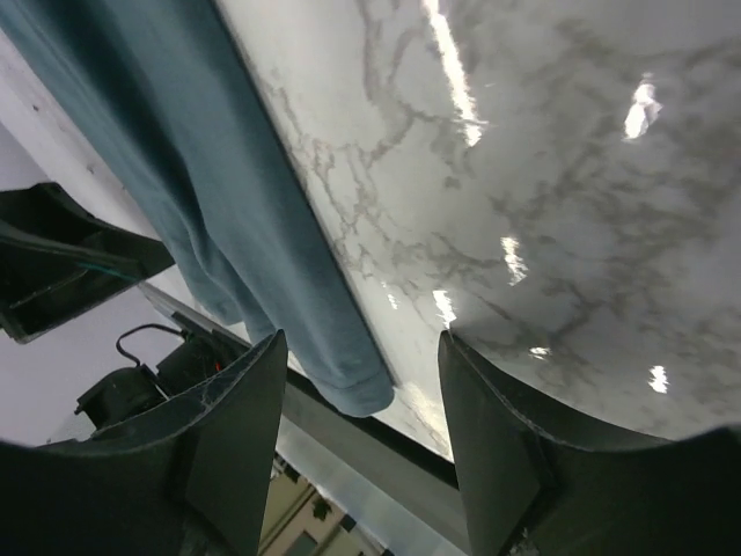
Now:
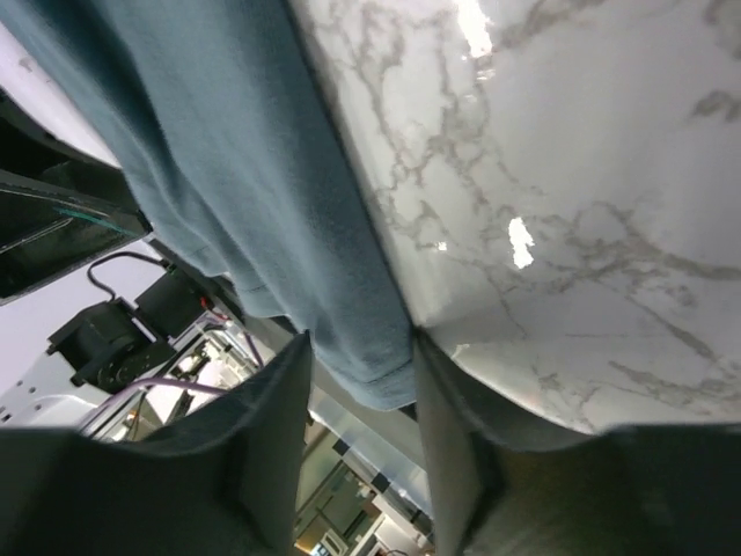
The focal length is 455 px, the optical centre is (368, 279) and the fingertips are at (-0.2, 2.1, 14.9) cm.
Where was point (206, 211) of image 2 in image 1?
[227, 265]
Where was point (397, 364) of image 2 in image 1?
[367, 374]
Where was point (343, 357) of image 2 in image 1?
[325, 368]
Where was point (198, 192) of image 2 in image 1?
[221, 252]
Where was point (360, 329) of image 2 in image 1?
[334, 341]
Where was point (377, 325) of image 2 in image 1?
[347, 339]
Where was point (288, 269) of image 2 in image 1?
[284, 302]
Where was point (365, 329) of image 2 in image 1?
[338, 341]
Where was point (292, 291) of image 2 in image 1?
[286, 322]
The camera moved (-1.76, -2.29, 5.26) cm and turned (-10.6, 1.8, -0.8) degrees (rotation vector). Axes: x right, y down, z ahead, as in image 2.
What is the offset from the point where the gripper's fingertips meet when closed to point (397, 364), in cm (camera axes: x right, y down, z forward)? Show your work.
Match in image 1: (367, 374)
Lens distortion: small
Corrected for the turn = (367, 374) rotated by (10.6, -1.8, 0.8) degrees = (352, 288)
Disparity in y = 288 - 364 = -76 px
Pixels from centre = 288 - 279 = 9 px
Depth = (focal length × move down - pixels from centre × move ahead) / disparity = (455 × (-2.29) - 9 × 5.26) / (-76) = (-1041.95 - 47.34) / (-76) = -1089.29 / (-76) = 14.3 cm
Right of the camera = (x - centre x) × depth / focal length = (397 - 368) × 14.3 / 455 = 0.9 cm
Down from the camera = (y - centre y) × depth / focal length = (364 - 279) × 14.3 / 455 = 2.7 cm
From the fingertips = (right, down, depth) - fingertips = (0.9, 2.7, 14.3) - (-0.2, 2.1, 14.9) = (1.1, 0.6, -0.6) cm
If I closed now, would that point be between the fingertips? yes
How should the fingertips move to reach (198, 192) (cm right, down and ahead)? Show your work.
Match in image 1: (221, 252)
Lens distortion: small
Corrected for the turn = (221, 252) rotated by (10.6, -1.8, 0.8) degrees = (201, 163)
Disparity in y = 163 - 192 = -29 px
Pixels from centre = 163 - 279 = -116 px
Depth = (focal length × move down - pixels from centre × move ahead) / disparity = (455 × (-2.29) - (-116) × 5.26) / (-29) = (-1041.95 - (-610.16)) / (-29) = -431.79 / (-29) = 14.9 cm
Right of the camera = (x - centre x) × depth / focal length = (198 - 368) × 14.9 / 455 = -5.6 cm
Down from the camera = (y - centre y) × depth / focal length = (192 - 279) × 14.9 / 455 = -2.8 cm
From the fingertips = (right, down, depth) - fingertips = (-5.6, -2.8, 14.9) - (-0.2, 2.1, 14.9) = (-5.4, -4.9, 0.0) cm
If I closed now, would that point be between the fingertips? no
